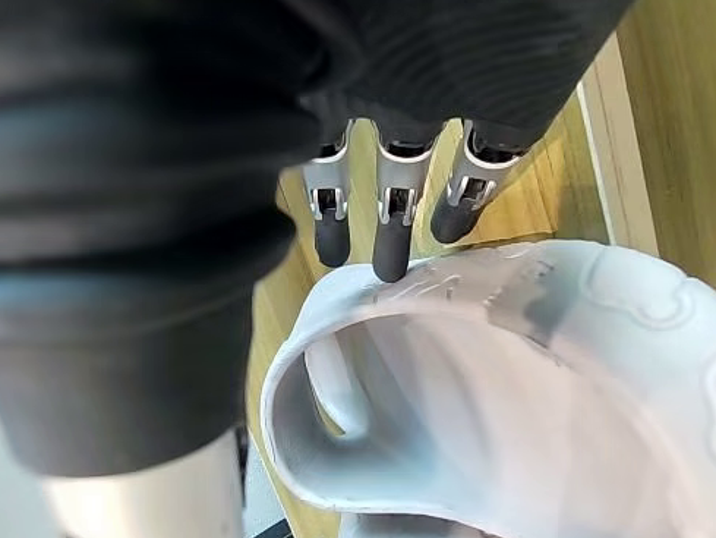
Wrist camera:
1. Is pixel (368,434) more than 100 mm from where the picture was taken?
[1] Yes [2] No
1
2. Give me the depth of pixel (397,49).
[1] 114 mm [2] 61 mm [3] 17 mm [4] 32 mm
2
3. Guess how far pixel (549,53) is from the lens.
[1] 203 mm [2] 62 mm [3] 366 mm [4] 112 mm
2
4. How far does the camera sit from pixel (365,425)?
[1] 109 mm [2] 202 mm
2
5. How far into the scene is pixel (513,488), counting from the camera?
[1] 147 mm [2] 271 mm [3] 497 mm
1
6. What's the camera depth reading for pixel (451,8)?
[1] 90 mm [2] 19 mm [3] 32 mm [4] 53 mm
4
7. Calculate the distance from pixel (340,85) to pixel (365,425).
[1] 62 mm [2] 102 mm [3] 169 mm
3
